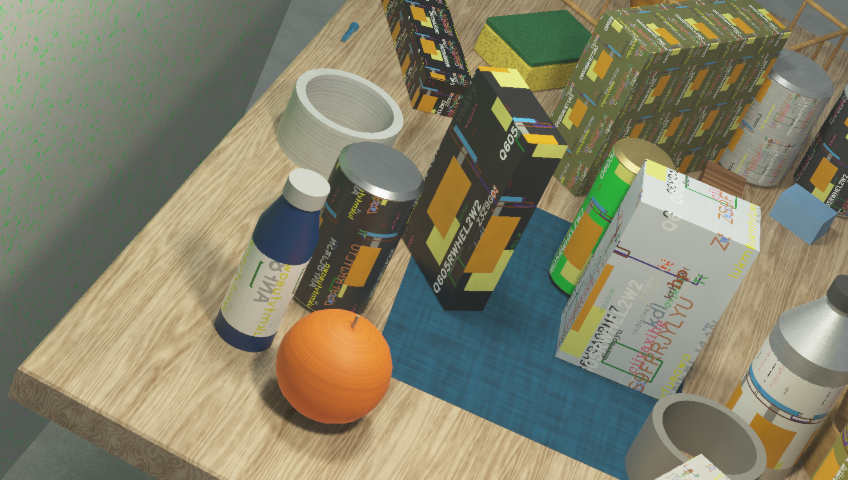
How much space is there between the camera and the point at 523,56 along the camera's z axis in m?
2.007

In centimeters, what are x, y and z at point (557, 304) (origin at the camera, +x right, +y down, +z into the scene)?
(10.6, 5.1, 178.1)

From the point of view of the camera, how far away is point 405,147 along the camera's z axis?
6.163 feet

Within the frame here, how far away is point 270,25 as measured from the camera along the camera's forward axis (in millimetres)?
2498

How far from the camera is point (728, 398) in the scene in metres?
1.770

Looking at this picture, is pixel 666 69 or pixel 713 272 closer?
pixel 713 272

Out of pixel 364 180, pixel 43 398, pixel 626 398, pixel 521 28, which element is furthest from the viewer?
pixel 521 28

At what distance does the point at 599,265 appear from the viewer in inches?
66.79

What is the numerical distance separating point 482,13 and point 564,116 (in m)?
0.238

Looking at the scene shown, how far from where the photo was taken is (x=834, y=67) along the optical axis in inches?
91.12

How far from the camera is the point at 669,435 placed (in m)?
1.680

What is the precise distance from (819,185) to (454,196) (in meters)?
0.485

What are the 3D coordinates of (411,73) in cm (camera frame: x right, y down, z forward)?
(-1.1, -14.5, 194.9)

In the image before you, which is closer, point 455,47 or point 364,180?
point 364,180

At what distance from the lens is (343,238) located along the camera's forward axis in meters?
1.609

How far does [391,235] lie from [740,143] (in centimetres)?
52.8

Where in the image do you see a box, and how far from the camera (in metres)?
(659, 281), 1.673 metres

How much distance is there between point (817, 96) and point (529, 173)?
1.478 ft
